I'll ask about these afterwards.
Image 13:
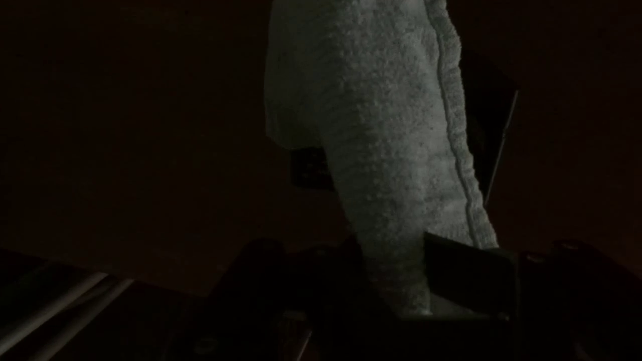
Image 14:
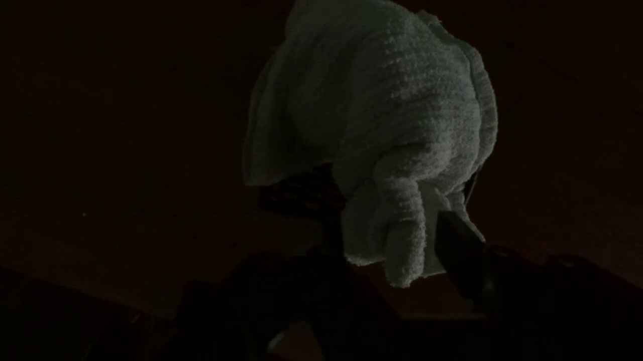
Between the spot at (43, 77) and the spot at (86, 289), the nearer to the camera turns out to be the spot at (43, 77).
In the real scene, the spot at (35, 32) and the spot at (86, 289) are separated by 300mm, point to point.
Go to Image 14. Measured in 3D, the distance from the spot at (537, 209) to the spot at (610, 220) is 80mm.
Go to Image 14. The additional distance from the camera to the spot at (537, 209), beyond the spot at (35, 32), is 63mm.
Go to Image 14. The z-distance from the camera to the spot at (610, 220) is 387mm.
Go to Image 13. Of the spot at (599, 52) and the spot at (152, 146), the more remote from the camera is the spot at (152, 146).
